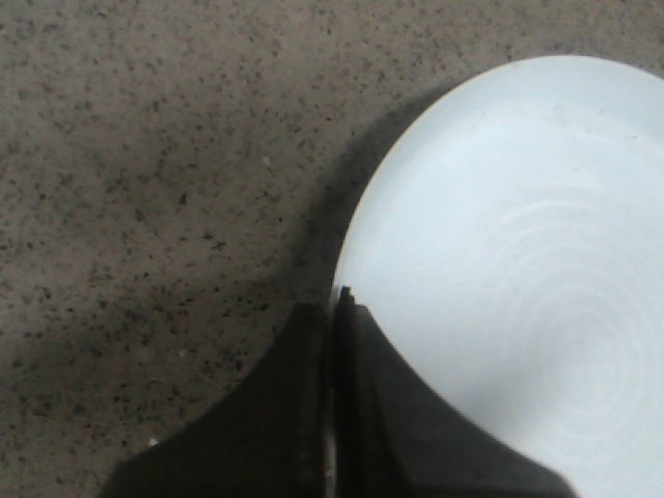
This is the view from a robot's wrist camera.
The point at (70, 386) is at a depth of 0.140 m.
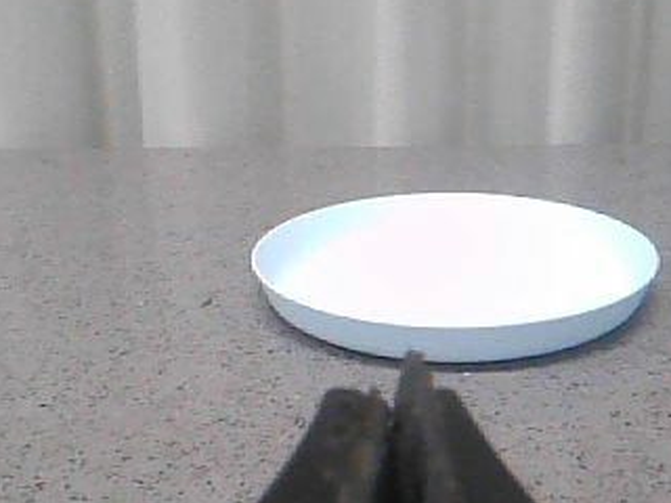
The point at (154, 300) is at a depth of 0.482 m.
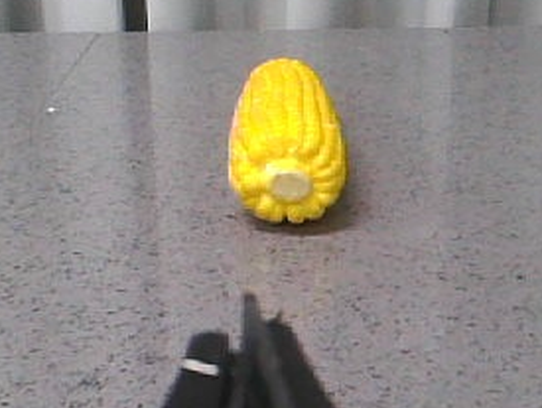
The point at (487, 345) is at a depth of 0.334 m.
